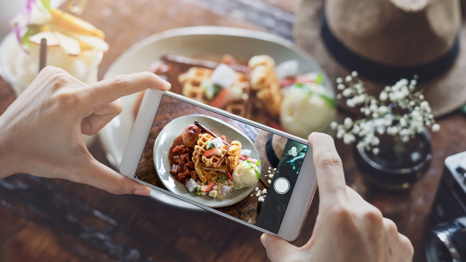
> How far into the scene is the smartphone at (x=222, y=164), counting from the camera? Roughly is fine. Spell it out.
thirty-two centimetres
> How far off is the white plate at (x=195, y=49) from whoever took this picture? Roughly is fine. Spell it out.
fifty-one centimetres
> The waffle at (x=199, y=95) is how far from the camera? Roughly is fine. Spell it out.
forty-six centimetres
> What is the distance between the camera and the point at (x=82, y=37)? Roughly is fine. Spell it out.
forty centimetres
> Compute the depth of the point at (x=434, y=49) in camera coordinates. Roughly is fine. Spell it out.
forty-two centimetres
